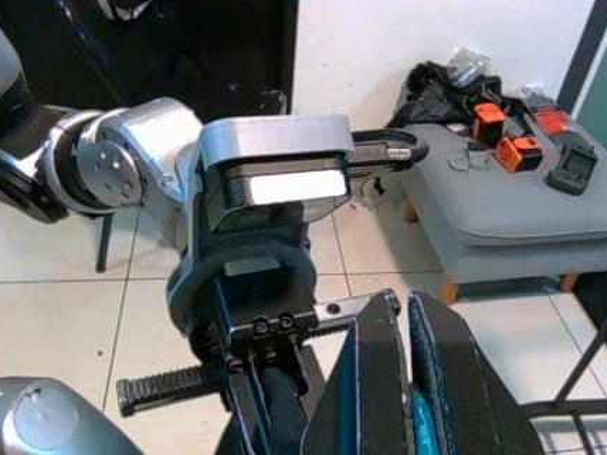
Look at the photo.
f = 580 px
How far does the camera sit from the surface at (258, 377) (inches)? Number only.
8.8
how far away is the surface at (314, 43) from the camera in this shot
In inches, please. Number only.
47.4
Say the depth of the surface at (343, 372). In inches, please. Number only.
3.2
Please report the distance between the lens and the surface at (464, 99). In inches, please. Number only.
46.9
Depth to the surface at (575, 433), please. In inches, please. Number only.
42.0
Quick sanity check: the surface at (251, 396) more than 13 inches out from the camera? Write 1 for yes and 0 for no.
0
